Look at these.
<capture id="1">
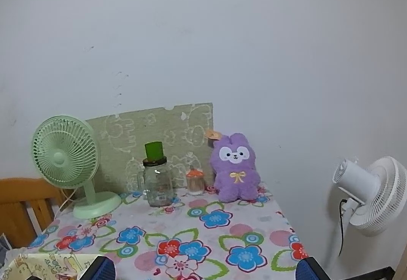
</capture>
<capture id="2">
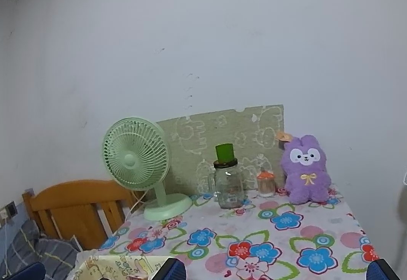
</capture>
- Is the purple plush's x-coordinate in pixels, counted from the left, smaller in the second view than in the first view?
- No.
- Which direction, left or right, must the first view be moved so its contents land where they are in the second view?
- Right.
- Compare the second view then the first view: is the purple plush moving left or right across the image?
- Left.
